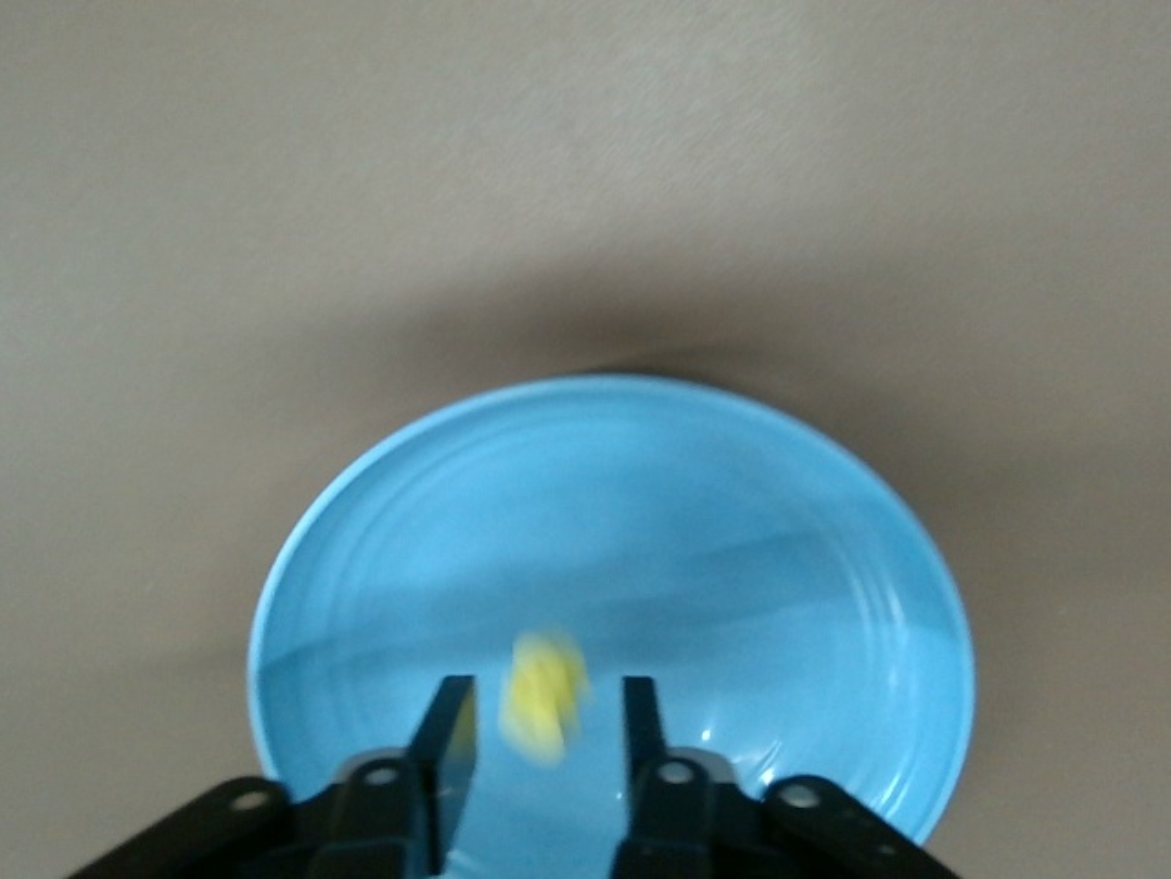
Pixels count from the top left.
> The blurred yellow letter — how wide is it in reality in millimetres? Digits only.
22
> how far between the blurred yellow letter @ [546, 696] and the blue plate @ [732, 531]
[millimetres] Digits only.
74
